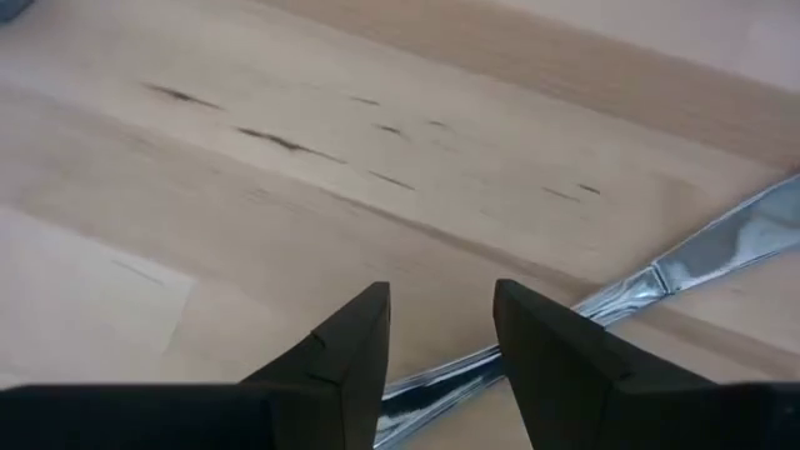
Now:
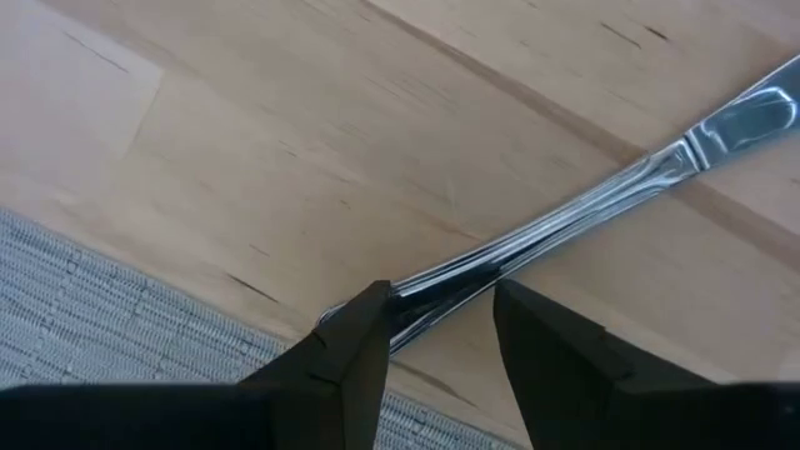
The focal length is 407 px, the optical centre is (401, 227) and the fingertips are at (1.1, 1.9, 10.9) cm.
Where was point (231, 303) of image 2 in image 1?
out of view
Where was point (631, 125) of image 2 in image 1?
[585, 265]
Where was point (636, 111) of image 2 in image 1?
[592, 253]
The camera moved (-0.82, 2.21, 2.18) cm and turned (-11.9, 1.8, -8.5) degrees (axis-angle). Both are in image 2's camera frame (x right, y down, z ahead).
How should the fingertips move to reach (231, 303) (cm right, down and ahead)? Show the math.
In image 1: out of view, so can't triangulate
Estimated depth ≈ 11.5 cm
Right of the camera = (x − centre x) × depth ÷ focal length = (231 − 401) × 11.5 ÷ 407 = -4.8 cm
Down from the camera = (y − centre y) × depth ÷ focal length = (303 − 227) × 11.5 ÷ 407 = 2.1 cm
From the fingertips = (right, down, depth) − fingertips = (-4.8, 2.1, 11.5) − (1.1, 1.9, 10.9) = (-5.9, 0.2, 0.6) cm
Would the fingertips close on that exact spot? no
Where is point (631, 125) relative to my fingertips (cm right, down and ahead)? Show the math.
In image 1: (585, 265)
Lens distortion: small
Corrected for the turn = (585, 265) rotated by (11.9, -1.8, 8.5) degrees = (568, 206)
Disparity in y = 206 − 125 = 81 px
Pixels from centre = 206 − 227 = -21 px
Depth = (focal length × move down − pixels from centre × move ahead) ÷ disparity = (407 × 2.21 − (-21) × 2.18) ÷ 81 = (899.47 − (-45.78)) ÷ 81 = 945.25 ÷ 81 = 11.7 cm
Right of the camera = (x − centre x) × depth ÷ focal length = (631 − 401) × 11.7 ÷ 407 = 6.6 cm
Down from the camera = (y − centre y) × depth ÷ focal length = (125 − 227) × 11.7 ÷ 407 = -2.9 cm
From the fingertips = (right, down, depth) − fingertips = (6.6, -2.9, 11.7) − (1.1, 1.9, 10.9) = (5.5, -4.8, 0.8) cm
Would the fingertips close on that exact spot? no
